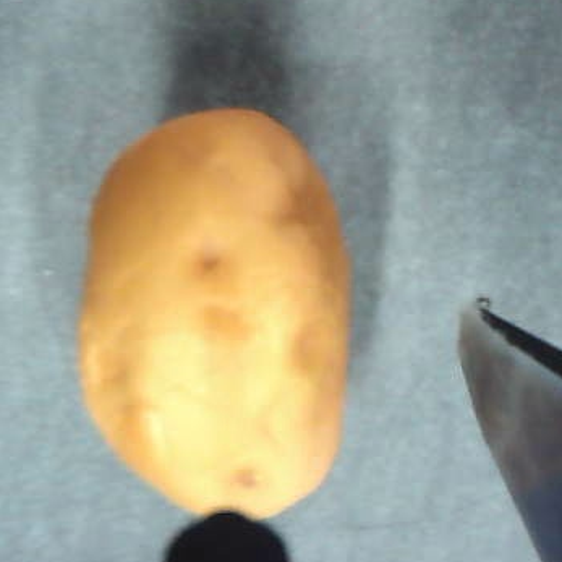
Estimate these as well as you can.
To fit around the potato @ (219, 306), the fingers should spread 60 mm.
